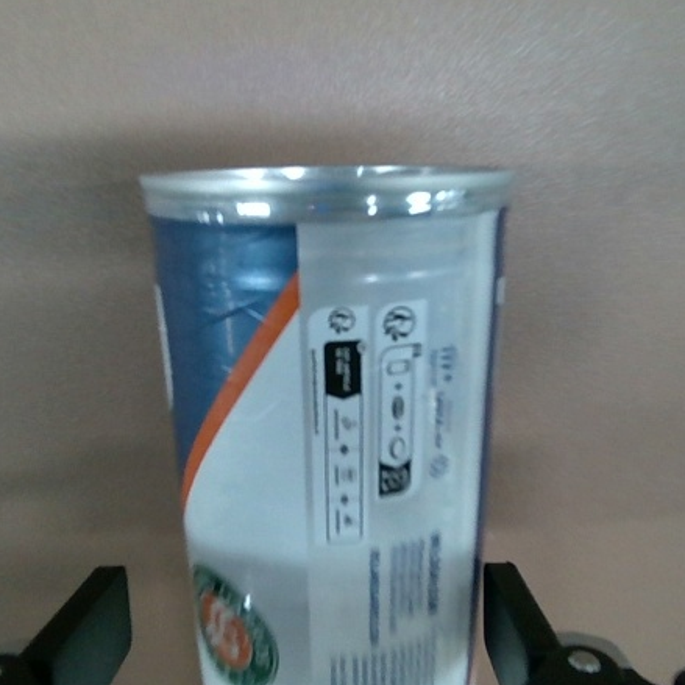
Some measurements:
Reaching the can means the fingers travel zero inches to the right, three inches up and two inches back.
